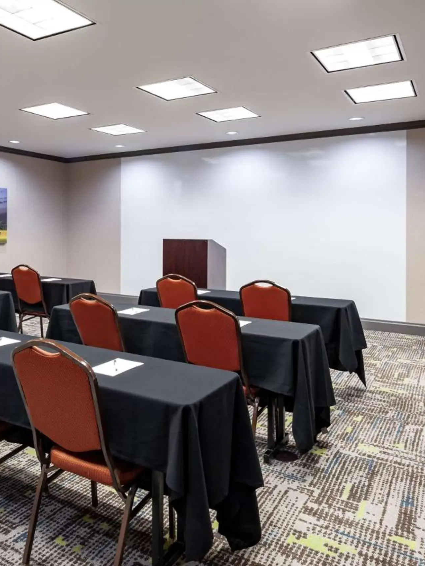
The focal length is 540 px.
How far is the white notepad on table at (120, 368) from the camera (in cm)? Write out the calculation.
Endpoints: (92, 369), (143, 364)
True size ≈ 23.1 cm
Size in the image = √((143 - 92)² + (369 - 364)²) = 51 px
Depth = focal length · true size / size in the image = 540 · 23.1 / 51 = 244.6 cm
